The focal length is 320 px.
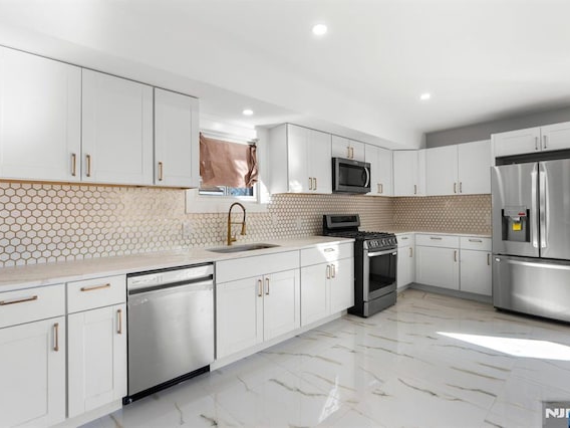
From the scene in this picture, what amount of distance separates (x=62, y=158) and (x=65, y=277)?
0.79m

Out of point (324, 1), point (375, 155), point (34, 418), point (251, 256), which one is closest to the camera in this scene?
point (34, 418)

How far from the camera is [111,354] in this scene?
1.98 metres

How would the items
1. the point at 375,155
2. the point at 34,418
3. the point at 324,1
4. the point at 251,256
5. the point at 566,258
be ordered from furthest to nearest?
1. the point at 375,155
2. the point at 566,258
3. the point at 251,256
4. the point at 324,1
5. the point at 34,418

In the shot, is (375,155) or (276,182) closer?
(276,182)

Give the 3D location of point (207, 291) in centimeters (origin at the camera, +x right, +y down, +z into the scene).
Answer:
(-60, 60, 244)

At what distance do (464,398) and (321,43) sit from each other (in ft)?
9.20

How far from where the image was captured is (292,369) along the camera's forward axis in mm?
2615

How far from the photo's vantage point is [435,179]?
4984 millimetres

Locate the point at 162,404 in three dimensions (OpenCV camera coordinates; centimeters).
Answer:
(-83, 129, 216)

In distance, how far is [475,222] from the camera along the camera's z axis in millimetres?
4828

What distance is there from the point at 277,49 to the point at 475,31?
1.51 meters

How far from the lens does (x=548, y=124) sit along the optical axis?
4.20m

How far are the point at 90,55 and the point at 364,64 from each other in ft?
7.15

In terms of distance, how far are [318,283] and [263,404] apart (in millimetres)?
1481

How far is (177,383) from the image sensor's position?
7.75ft

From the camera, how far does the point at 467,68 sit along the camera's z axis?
2988mm

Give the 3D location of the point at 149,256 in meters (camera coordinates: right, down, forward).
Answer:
(-1.08, 0.34, 2.53)

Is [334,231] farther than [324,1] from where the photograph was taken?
Yes

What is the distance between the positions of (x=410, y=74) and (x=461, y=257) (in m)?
2.74

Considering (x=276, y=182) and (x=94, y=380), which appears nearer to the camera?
(x=94, y=380)

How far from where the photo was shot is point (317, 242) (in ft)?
11.4

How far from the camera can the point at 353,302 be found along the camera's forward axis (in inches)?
154
